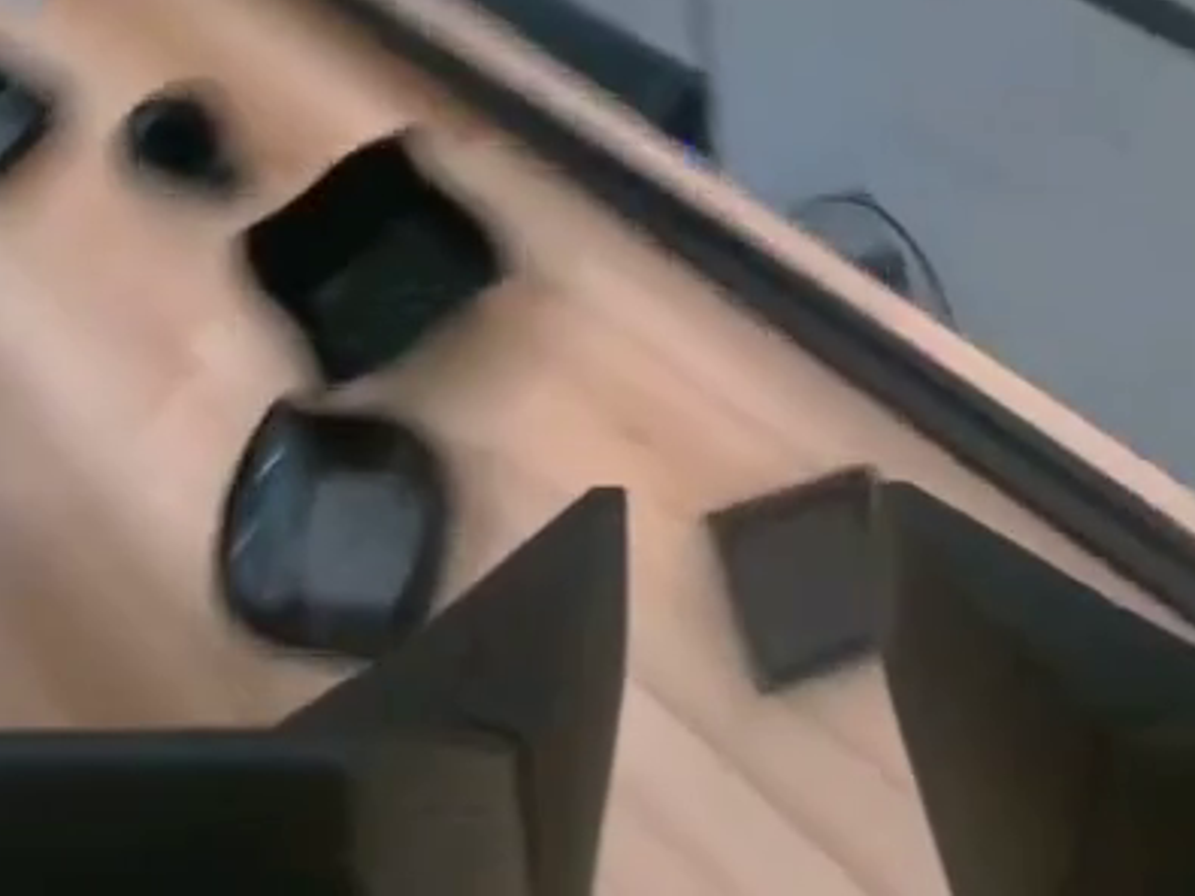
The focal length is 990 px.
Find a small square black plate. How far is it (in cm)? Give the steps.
Pixel: (797, 537)
Endpoints: (786, 491), (841, 661)
Size in pixels = √((841 - 786)² + (661 - 491)²) = 179 px
Real size ≈ 6.1 cm
Distance from the camera = focal length · real size / size in pixels = 990 · 6.1 / 179 = 33.7 cm
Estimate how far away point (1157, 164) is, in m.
1.340
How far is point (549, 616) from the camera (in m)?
0.072
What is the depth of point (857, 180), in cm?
137.3
